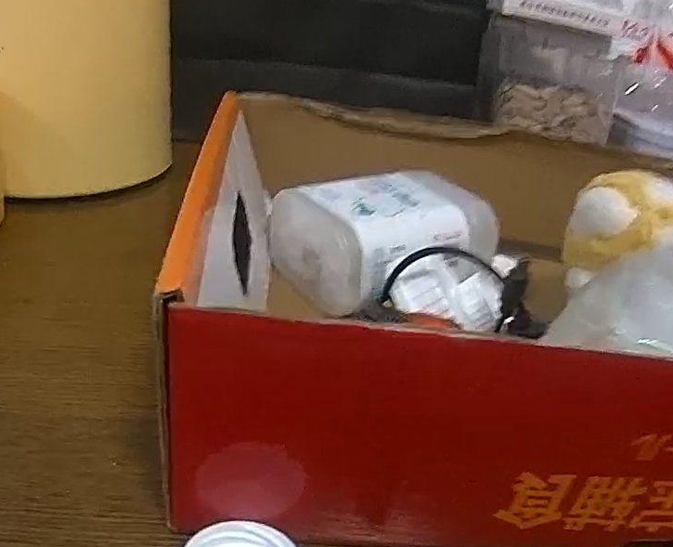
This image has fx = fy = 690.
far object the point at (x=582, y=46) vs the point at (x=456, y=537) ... the point at (x=582, y=46)
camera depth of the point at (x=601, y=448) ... 16.1 cm
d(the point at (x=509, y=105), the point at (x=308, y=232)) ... 30.3 cm
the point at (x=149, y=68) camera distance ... 39.8 cm
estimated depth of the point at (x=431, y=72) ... 51.8 cm
